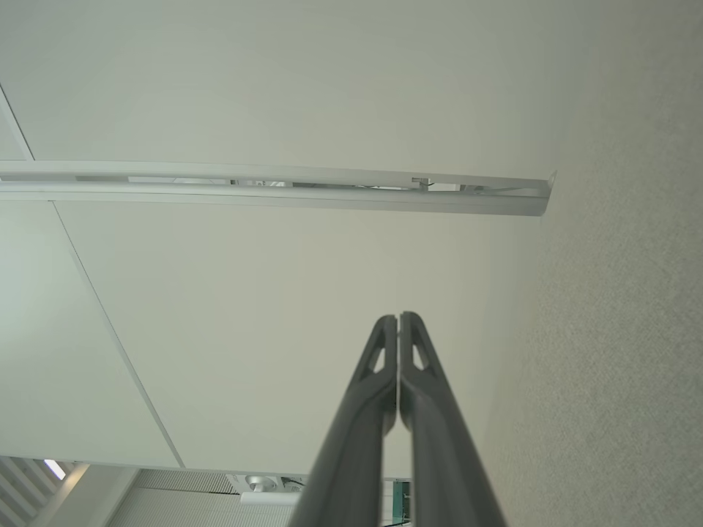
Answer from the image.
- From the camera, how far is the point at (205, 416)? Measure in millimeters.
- Approximately 1138 mm.
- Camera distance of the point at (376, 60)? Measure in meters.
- Approximately 0.618 m.
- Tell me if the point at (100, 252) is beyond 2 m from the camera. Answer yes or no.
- No.
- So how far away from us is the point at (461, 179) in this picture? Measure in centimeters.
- Approximately 68.3 cm.
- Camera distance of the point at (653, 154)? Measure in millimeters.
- Approximately 196 mm.
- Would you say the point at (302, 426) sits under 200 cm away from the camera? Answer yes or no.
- Yes.
